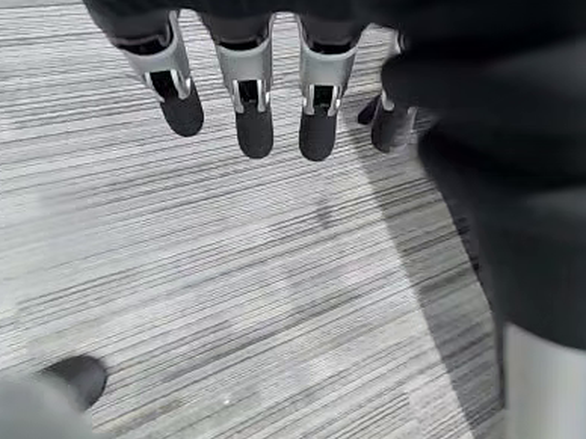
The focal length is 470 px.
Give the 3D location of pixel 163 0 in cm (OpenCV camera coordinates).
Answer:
(-2.3, -3.9, 8.4)

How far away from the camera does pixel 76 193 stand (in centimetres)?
60.3

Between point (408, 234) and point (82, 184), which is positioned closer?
point (82, 184)

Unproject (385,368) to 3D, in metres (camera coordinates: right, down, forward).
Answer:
(0.141, 0.228, 0.716)

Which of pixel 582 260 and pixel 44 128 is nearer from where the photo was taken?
pixel 582 260

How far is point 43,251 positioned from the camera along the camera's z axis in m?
0.576

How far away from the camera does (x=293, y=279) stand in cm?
68.4

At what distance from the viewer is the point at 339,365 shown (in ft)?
2.245

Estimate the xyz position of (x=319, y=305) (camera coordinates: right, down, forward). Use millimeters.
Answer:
(39, 128, 692)

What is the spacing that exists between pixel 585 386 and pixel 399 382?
2.283ft

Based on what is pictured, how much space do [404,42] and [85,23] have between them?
27.54 inches

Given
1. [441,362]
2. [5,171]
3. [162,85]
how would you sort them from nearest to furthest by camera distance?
[162,85] → [5,171] → [441,362]

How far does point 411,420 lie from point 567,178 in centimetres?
74.4

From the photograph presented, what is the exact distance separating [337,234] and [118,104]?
0.365m

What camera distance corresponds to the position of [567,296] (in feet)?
0.212

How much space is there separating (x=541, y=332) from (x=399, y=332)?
698 mm

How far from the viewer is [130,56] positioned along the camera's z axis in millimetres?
112

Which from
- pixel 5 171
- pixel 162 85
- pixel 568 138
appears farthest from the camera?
pixel 5 171

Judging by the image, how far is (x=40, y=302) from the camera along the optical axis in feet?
1.846

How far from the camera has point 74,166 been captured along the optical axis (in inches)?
24.00

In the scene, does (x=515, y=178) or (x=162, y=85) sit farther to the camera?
(x=162, y=85)

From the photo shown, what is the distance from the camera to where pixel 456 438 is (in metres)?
0.744

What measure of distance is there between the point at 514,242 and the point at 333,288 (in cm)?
65.0
